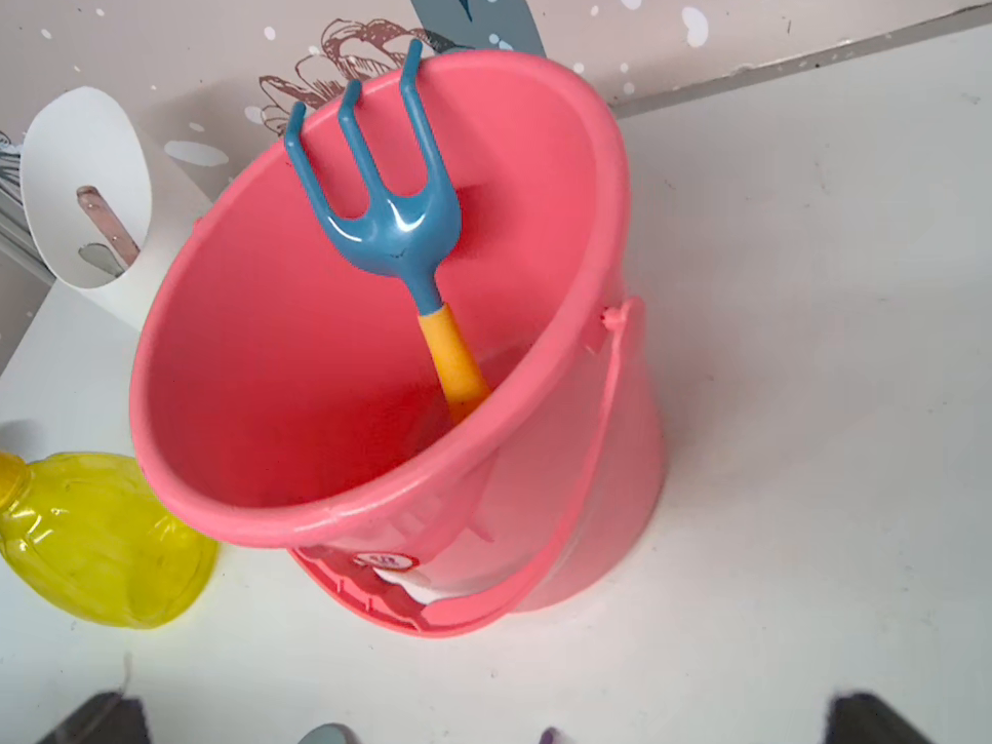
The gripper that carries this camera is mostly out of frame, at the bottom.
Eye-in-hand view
The fingertips would come level with the blue fork at (397, 243) after a forward move of 0.246 metres.
From the fingertips, the distance to the bucket at (473, 530) comes to 0.148 metres.
To line the gripper up with the blue fork at (397, 243), it needs to move 0.045 metres left.
